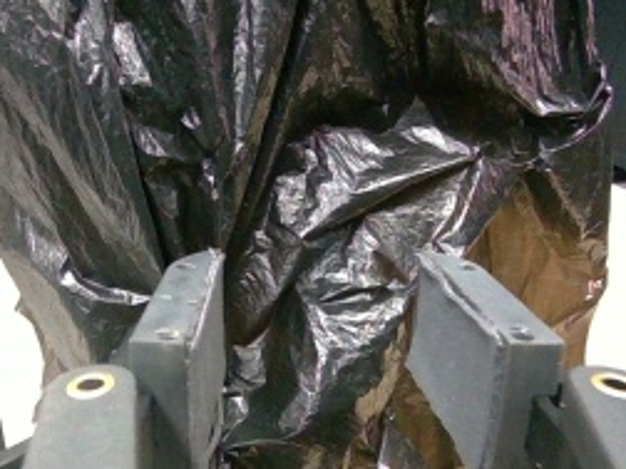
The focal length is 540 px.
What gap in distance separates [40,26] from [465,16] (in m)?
0.10

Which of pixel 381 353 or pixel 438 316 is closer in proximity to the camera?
pixel 438 316

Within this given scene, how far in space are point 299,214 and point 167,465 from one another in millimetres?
62

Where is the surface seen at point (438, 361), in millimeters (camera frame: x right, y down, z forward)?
(21, 21, 91)

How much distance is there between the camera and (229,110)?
10.0 cm

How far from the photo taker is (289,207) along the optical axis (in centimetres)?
11.8

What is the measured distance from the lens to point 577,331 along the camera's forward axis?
0.18 meters

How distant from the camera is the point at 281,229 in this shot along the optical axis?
117 mm

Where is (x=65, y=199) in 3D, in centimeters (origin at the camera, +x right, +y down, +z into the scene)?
(-4.8, -0.7, 10.2)

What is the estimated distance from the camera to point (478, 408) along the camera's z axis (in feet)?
0.25

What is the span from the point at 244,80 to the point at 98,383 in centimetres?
6.1

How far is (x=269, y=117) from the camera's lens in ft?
0.36

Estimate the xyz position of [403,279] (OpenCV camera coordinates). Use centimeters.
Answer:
(1.9, 1.0, 11.8)

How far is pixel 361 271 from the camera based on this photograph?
0.12 meters

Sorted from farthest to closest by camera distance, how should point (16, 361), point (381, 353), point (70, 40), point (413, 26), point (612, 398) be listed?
point (16, 361) → point (413, 26) → point (381, 353) → point (70, 40) → point (612, 398)

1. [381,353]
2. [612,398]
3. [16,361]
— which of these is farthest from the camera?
[16,361]

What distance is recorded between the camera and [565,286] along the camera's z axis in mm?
179

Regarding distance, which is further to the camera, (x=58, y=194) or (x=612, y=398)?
(x=58, y=194)

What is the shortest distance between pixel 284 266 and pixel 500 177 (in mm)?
68

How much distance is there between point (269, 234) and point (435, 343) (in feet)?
0.14

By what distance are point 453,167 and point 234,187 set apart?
63 mm

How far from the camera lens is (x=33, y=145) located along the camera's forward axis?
0.318 ft
